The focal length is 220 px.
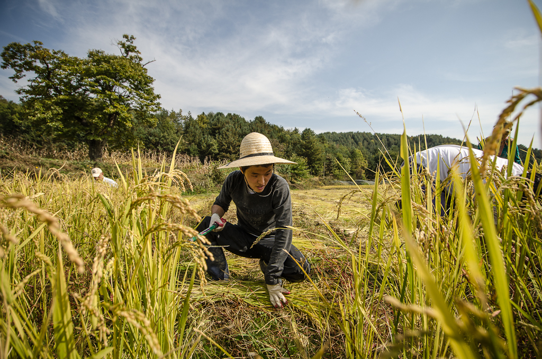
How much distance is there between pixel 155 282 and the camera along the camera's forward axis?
753mm

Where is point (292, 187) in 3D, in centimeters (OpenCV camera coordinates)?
(121, 43, 1239)

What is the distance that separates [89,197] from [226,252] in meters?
1.47

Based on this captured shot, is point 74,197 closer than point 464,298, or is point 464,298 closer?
point 464,298

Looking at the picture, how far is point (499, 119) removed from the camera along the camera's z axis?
0.91ft

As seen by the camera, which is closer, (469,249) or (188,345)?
(469,249)

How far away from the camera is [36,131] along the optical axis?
61.8ft

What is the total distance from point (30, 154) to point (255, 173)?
61.1 feet

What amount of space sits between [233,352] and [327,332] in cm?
54

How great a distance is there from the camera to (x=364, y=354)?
0.89 meters

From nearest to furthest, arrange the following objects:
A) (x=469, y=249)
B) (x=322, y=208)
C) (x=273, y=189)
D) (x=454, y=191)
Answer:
(x=469, y=249) < (x=454, y=191) < (x=273, y=189) < (x=322, y=208)

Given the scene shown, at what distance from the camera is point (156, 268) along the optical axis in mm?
759

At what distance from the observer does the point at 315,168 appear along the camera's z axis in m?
24.1

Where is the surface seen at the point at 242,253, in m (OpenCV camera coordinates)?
(-0.27, 0.71, 2.10)

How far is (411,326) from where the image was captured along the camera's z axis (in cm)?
70

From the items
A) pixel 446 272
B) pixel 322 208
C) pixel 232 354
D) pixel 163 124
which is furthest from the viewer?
pixel 163 124

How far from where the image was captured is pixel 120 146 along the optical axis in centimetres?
1549

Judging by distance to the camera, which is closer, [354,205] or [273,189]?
[273,189]

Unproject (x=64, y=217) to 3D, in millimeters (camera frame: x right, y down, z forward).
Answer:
(-1474, 274, 1568)

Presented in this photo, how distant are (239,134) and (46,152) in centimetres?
1959

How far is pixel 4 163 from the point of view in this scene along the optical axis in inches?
279

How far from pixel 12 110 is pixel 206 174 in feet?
97.6

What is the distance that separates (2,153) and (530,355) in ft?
42.8
